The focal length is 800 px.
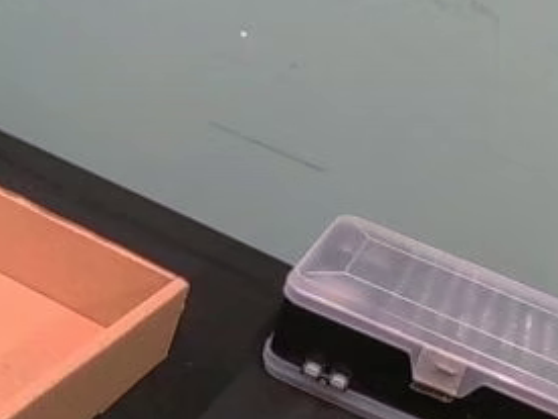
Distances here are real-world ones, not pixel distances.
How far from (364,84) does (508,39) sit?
0.125m

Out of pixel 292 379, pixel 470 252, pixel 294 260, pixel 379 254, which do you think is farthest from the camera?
pixel 294 260

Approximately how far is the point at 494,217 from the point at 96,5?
41.3 centimetres

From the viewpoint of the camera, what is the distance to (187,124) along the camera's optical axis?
2.494 feet

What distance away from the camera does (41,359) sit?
324mm

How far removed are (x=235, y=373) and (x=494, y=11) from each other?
1.302 ft

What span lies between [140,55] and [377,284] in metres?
0.472

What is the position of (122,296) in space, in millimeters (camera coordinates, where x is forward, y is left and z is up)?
(346, 67, -38)

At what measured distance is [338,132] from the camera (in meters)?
0.700

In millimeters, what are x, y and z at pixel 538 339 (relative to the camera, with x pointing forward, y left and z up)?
(356, -119, -60)

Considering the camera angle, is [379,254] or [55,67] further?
[55,67]

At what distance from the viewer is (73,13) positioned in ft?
2.542

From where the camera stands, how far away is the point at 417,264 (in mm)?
382

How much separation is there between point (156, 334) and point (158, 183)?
1.579 feet

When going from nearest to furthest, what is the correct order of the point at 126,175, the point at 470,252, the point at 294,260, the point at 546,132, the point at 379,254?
the point at 379,254, the point at 546,132, the point at 470,252, the point at 294,260, the point at 126,175

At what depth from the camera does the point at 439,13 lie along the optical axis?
63.6 cm

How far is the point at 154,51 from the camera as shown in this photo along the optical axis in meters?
0.751

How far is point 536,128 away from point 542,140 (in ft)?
0.036

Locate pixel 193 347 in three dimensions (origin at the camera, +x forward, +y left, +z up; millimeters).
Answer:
(361, 38, -62)

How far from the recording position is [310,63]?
2.273ft

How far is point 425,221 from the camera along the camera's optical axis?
0.691 metres

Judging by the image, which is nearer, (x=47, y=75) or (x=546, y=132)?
(x=546, y=132)

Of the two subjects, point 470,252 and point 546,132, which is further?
point 470,252
